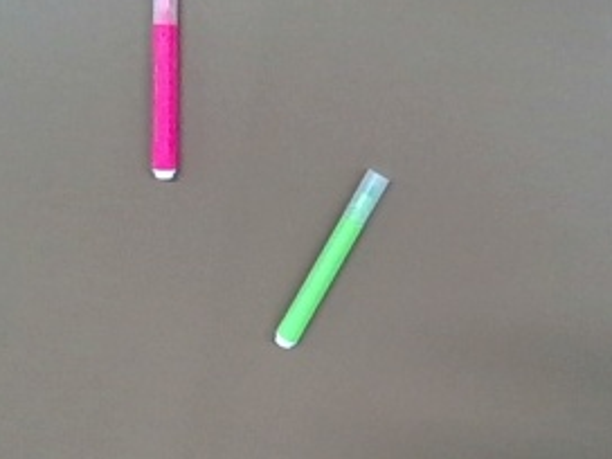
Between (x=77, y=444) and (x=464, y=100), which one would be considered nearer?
(x=464, y=100)

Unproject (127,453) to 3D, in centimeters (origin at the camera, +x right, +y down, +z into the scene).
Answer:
(-12.8, 16.0, 61.2)

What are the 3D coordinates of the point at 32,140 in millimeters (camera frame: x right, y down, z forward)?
(-181, -59, 574)

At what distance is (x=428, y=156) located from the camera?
0.574m

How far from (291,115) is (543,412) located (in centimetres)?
26.8

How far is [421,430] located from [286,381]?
101mm

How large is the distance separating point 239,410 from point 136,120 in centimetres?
21.1

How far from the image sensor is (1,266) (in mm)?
589

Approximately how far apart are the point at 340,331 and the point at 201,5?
23.3 centimetres

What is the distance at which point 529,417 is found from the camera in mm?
604

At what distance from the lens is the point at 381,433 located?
0.607 meters

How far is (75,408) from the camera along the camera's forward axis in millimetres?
607

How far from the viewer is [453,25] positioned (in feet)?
1.835

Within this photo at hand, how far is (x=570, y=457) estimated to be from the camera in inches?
23.97

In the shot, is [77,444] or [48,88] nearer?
[48,88]

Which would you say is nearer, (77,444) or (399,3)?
(399,3)

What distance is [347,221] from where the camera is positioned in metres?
0.575

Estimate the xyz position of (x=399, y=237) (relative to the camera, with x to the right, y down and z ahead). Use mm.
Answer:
(62, 6, 583)

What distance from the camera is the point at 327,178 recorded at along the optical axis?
1.893 ft

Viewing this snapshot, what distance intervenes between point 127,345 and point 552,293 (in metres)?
0.292

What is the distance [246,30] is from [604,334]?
0.313 m
